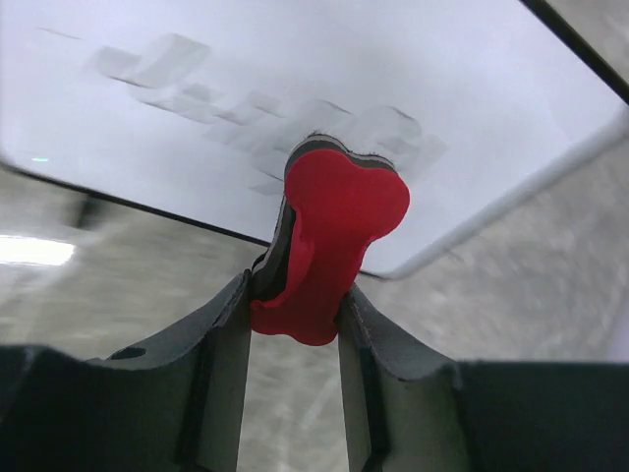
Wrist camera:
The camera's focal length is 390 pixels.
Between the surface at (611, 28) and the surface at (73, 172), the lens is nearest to the surface at (73, 172).
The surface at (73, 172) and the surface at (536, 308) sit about 0.51 m from each other.
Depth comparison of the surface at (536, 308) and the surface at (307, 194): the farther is the surface at (536, 308).
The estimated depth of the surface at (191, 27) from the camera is 0.16 m.
